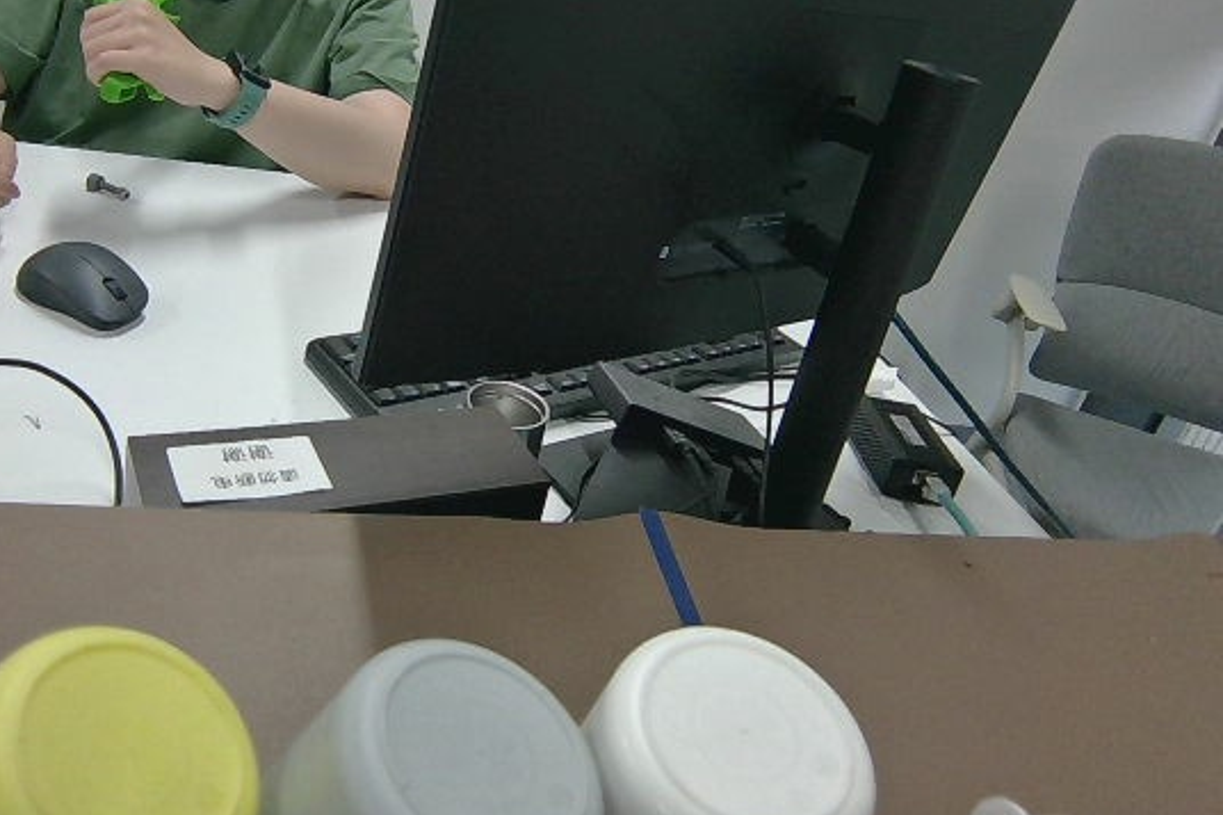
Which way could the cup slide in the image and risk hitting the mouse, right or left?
left
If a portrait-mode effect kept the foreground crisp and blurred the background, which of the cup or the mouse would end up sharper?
the cup
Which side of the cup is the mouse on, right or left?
left
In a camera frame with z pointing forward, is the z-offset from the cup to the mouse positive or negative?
positive
